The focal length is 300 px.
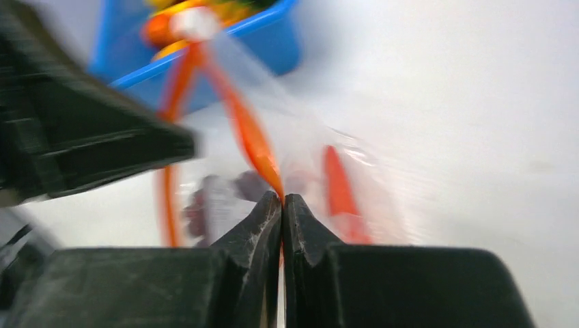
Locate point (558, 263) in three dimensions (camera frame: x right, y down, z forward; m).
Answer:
(0.240, 0.089, 0.258)

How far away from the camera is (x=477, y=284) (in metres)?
0.031

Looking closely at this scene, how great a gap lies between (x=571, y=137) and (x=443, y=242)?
6.51 inches

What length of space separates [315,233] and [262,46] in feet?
1.096

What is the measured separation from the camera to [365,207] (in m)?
0.333

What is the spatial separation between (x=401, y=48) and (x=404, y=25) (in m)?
0.041

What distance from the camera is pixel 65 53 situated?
0.158 m

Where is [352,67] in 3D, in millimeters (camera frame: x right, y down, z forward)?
(92, -133, 412)

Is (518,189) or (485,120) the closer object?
(518,189)

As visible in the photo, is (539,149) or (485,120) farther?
(485,120)

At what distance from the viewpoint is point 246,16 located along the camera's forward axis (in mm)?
382

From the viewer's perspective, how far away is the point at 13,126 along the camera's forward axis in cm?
14.0

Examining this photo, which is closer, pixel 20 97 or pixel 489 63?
pixel 20 97

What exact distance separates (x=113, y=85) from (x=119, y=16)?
15.81 inches

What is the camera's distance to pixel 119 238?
437 millimetres

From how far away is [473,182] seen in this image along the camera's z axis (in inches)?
12.02

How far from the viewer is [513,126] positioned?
31.2cm

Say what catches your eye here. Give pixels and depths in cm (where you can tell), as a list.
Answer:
- grapes (205, 204)
- food (235, 8)
- blue bin (276, 41): 37.4 cm
- zip-top bag (306, 123): 40.3 cm
